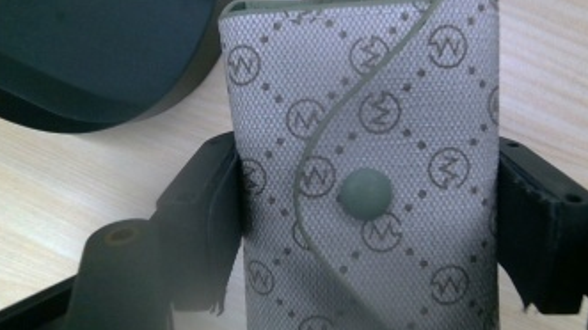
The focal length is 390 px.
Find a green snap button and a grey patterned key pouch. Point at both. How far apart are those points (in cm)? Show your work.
Green snap button: pixel (365, 194), depth ≈ 7.7 cm
Grey patterned key pouch: pixel (363, 71), depth ≈ 7.7 cm
Difference in the image plane ≈ 2.4 cm
Depth difference = 7.7 - 7.7 = 0.0 cm
Total distance = sqrt(difference in the image plane^2 + depth difference^2) = sqrt(2.4^2 + 0.0^2) = 2.4 cm
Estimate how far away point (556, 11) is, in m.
0.18
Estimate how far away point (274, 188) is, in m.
0.08
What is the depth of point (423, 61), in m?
0.07
